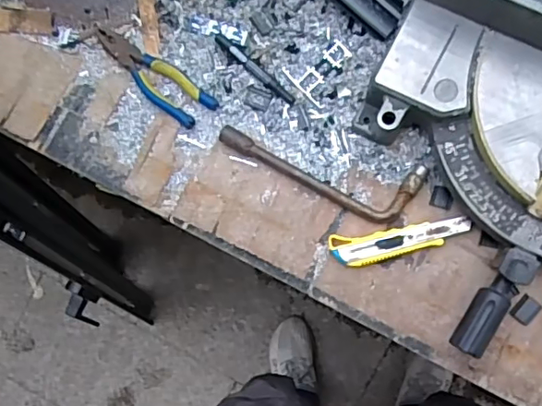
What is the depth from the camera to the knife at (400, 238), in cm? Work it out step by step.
Edges: (327, 248), (471, 227)
Physical span across the line of sight ≈ 18.0 cm
Span in the image = √((471 - 327)² + (248 - 227)²) = 146 px
Focal length ≈ 570 px
Depth = focal length × physical span / span in the image = 570 × 18.0 / 146 = 70.3 cm
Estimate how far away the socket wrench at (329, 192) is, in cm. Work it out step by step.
Edges: (220, 141), (424, 183)
Physical span across the line of sight ≈ 26.3 cm
Span in the image = √((424 - 220)² + (183 - 141)²) = 208 px
Depth = focal length × physical span / span in the image = 570 × 26.3 / 208 = 72.1 cm
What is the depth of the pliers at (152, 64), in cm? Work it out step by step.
Edges: (110, 30), (211, 110)
Physical span across the line of sight ≈ 17.2 cm
Span in the image = √((211 - 110)² + (110 - 30)²) = 129 px
Depth = focal length × physical span / span in the image = 570 × 17.2 / 129 = 76.0 cm
